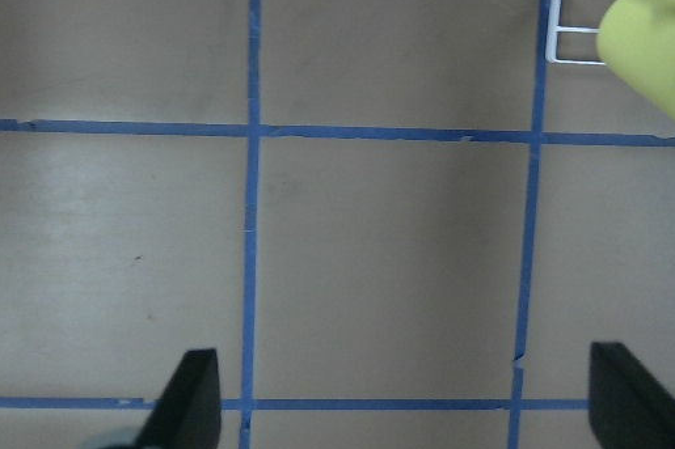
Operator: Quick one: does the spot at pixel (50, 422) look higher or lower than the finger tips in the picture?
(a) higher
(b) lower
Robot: b
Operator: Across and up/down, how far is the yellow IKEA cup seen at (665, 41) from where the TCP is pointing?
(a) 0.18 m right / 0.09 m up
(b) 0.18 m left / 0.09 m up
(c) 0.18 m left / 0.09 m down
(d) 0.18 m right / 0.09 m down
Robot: a
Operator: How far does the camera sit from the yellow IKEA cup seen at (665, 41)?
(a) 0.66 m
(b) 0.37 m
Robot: b
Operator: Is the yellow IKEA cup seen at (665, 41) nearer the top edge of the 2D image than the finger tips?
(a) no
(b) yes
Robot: b
